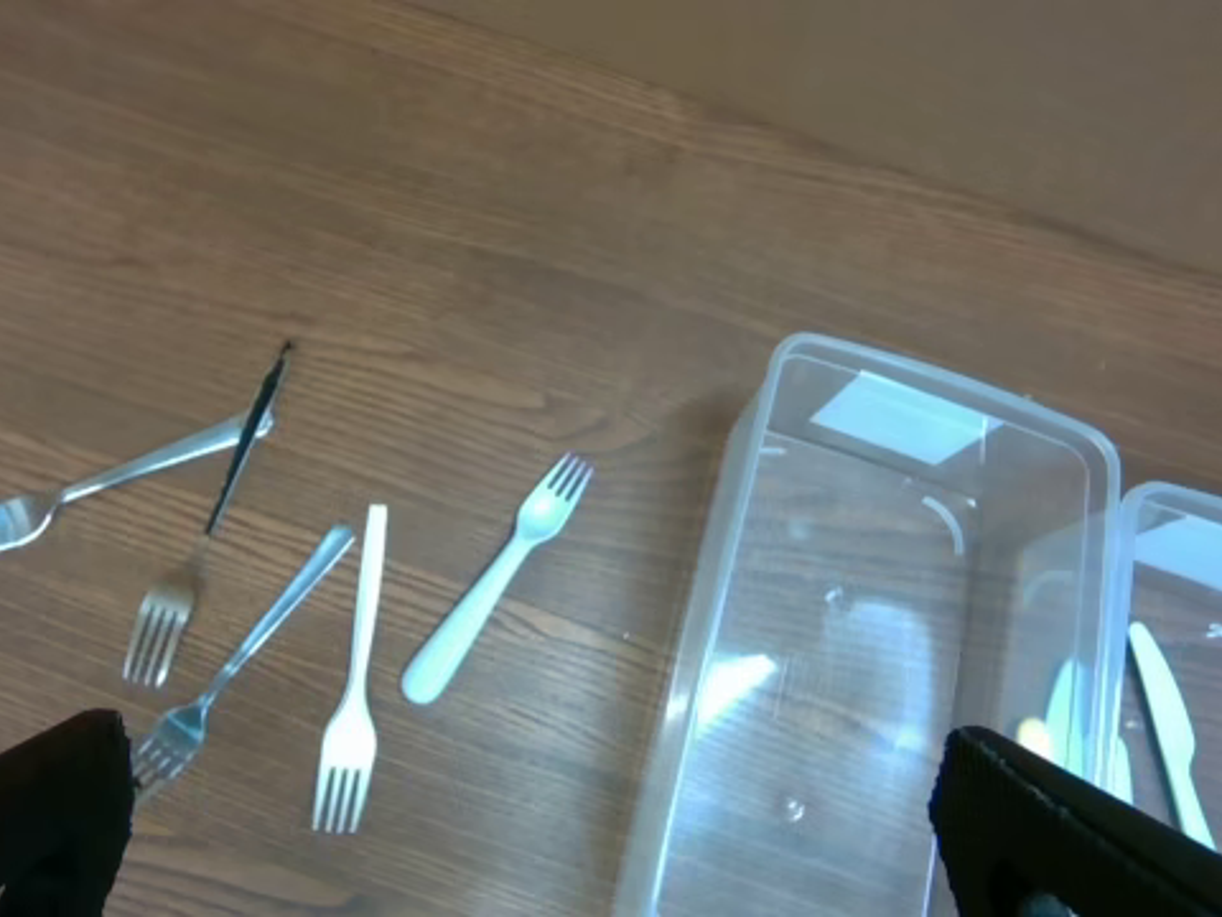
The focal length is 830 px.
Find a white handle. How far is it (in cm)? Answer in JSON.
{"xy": [441, 653], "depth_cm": 44.1}
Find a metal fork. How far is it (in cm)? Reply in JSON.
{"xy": [174, 594], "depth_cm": 43.5}
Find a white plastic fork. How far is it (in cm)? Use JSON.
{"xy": [350, 729], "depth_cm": 42.4}
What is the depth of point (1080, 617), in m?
0.40
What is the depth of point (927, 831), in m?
0.44
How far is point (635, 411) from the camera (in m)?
0.50
